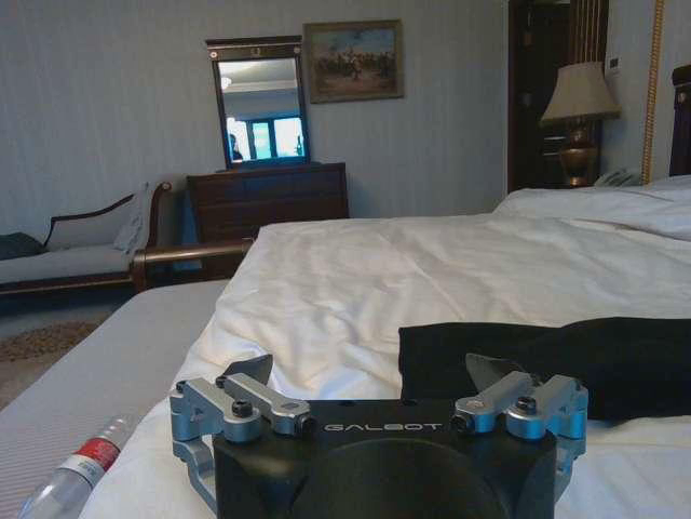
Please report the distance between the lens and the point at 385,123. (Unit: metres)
approximately 3.67 m

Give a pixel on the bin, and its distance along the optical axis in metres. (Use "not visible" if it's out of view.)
not visible

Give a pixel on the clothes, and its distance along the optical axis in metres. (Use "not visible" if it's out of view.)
563,361, 0.41 m

